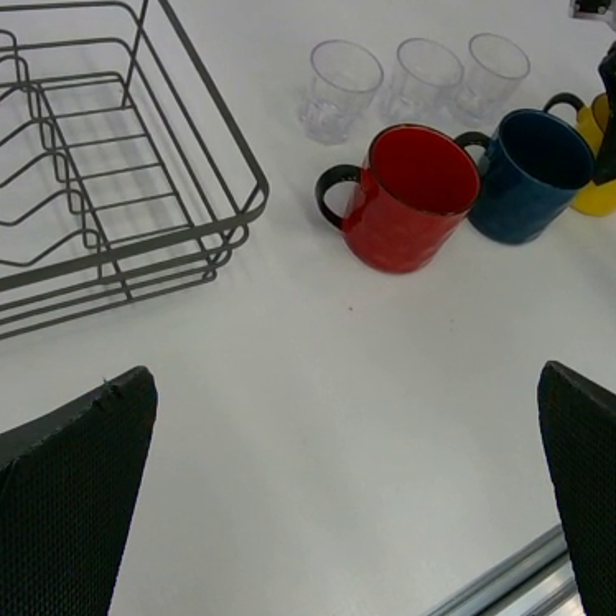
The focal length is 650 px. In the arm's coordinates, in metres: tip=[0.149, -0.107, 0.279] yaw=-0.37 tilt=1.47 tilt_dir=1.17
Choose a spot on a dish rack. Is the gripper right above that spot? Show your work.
Dish rack: pixel (33, 162)
Where the gripper would land: (212, 584)
Error right in the picture ≈ -0.164 m
Error up in the picture ≈ 0.276 m
Picture right, in the arm's axes = (cos(yaw), sin(yaw)) = (cos(-0.37), sin(-0.37)) = (0.932, -0.362)
Picture up, in the arm's axes = (-sin(yaw), cos(yaw)) = (0.362, 0.932)
Move = error right * picture right + error up * picture up = -0.164 * (0.932, -0.362) + 0.276 * (0.362, 0.932) = (-0.053, 0.317) m
New position = tip + move = (0.149, -0.107) + (-0.053, 0.317) = (0.096, 0.210) m
Distance to move = sqrt((-0.053)^2 + 0.317^2) = 0.321 m
Lined up (within 0.02 m)? 0.321 >= 0.02, so no
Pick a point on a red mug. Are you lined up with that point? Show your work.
Red mug: pixel (381, 236)
Where the gripper would land: (212, 584)
Error right in the picture ≈ 0.092 m
Error up in the picture ≈ 0.241 m
Picture right, in the arm's axes = (cos(yaw), sin(yaw)) = (cos(-0.37), sin(-0.37)) = (0.932, -0.362)
Picture up, in the arm's axes = (-sin(yaw), cos(yaw)) = (0.362, 0.932)
Move = error right * picture right + error up * picture up = 0.092 * (0.932, -0.362) + 0.241 * (0.362, 0.932) = (0.173, 0.191) m
New position = tip + move = (0.149, -0.107) + (0.173, 0.191) = (0.322, 0.084) m
Distance to move = sqrt(0.173^2 + 0.191^2) = 0.258 m
Lined up (within 0.02 m)? 0.258 >= 0.02, so no
